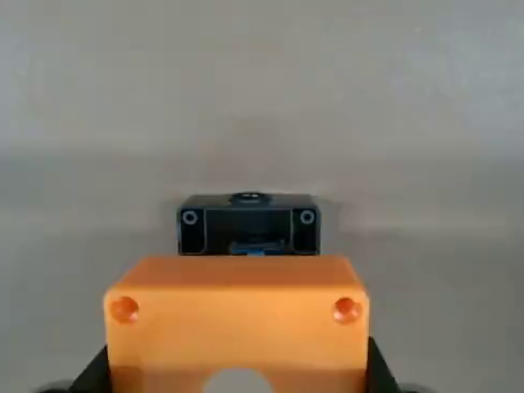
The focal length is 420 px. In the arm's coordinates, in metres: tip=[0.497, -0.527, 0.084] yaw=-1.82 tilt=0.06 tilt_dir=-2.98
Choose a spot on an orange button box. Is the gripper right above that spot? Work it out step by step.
Orange button box: pixel (236, 334)
Where the gripper would land: (252, 272)
Gap right in the picture ≈ -0.001 m
Gap up in the picture ≈ 0.023 m, after correcting for the viewing angle (in raw pixels, the point is below the landing spot)
Picture right, in the arm's axes = (cos(yaw), sin(yaw)) = (cos(-1.82), sin(-1.82)) = (-0.247, -0.969)
Picture up, in the arm's axes = (-sin(yaw), cos(yaw)) = (0.969, -0.247)
Move = gap right × picture right + gap up × picture up = -0.001 × (-0.247, -0.969) + 0.023 × (0.969, -0.247) = (0.023, -0.005) m
Goal = tip + move = (0.497, -0.527) + (0.023, -0.005) = (0.520, -0.532) m
Length of the move = √(0.023² + (-0.005)²) = 0.024 m
Lined up (within 0.02 m)? 0.024 ≥ 0.02, so no
